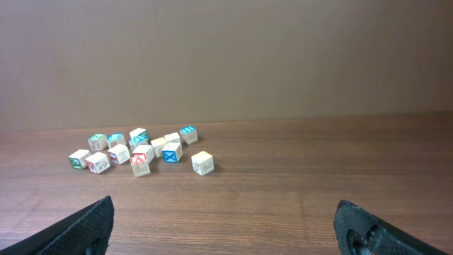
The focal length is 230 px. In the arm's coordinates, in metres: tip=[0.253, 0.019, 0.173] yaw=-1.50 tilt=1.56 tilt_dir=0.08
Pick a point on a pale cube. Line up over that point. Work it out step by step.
Pale cube: pixel (118, 152)
Going straight down, the gripper lands: below the picture
Error right in the picture ≈ -0.237 m
Error up in the picture ≈ 0.332 m
Picture right, in the arm's axes = (cos(yaw), sin(yaw)) = (cos(-1.50), sin(-1.50)) = (0.071, -0.997)
Picture up, in the arm's axes = (-sin(yaw), cos(yaw)) = (0.997, 0.071)
Move = error right · picture right + error up · picture up = -0.237 · (0.071, -0.997) + 0.332 · (0.997, 0.071) = (0.314, 0.260) m
New position = tip + move = (0.253, 0.019) + (0.314, 0.260) = (0.567, 0.279) m
Length of the move = √(0.314² + 0.260²) = 0.408 m
Lined up to begin with (within 0.02 m)? 0.408 ≥ 0.02, so no
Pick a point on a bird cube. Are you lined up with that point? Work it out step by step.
Bird cube: pixel (98, 163)
Going straight down, the gripper lands: below the picture
Error right in the picture ≈ -0.270 m
Error up in the picture ≈ 0.306 m
Picture right, in the arm's axes = (cos(yaw), sin(yaw)) = (cos(-1.50), sin(-1.50)) = (0.071, -0.997)
Picture up, in the arm's axes = (-sin(yaw), cos(yaw)) = (0.997, 0.071)
Move = error right · picture right + error up · picture up = -0.270 · (0.071, -0.997) + 0.306 · (0.997, 0.071) = (0.286, 0.291) m
New position = tip + move = (0.253, 0.019) + (0.286, 0.291) = (0.539, 0.310) m
Length of the move = √(0.286² + 0.291²) = 0.408 m
Lined up (within 0.02 m)? 0.408 ≥ 0.02, so no
